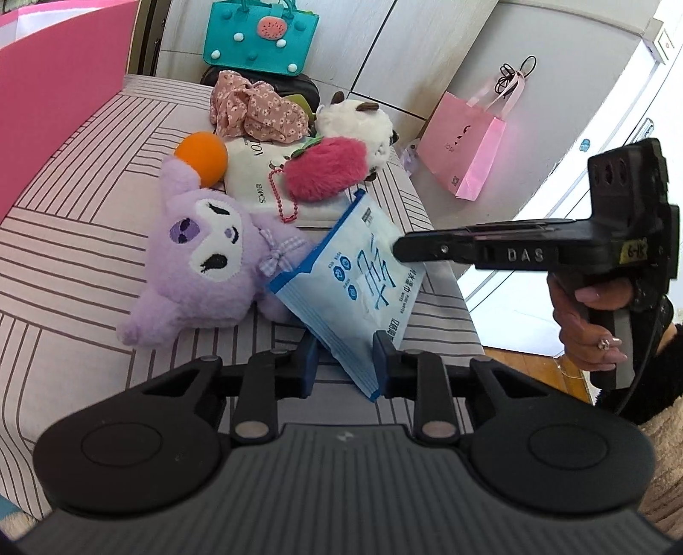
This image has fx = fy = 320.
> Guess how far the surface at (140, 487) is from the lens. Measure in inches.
1.4 inches.
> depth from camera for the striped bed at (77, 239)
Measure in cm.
The camera is 14.1 centimeters from the striped bed at (77, 239).
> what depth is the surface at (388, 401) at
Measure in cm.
Roughly 16.5 centimeters.
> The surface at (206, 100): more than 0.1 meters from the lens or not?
Yes.
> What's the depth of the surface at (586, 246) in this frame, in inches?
The camera is 5.1 inches from the surface at (586, 246).
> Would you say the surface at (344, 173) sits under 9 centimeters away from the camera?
No.
